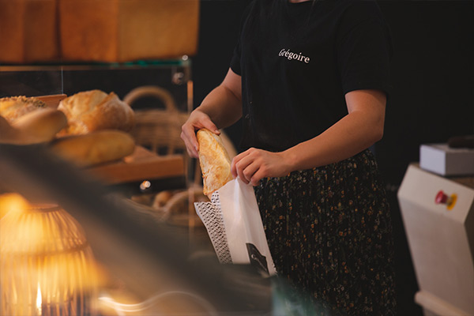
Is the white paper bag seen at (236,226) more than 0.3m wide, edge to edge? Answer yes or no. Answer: no
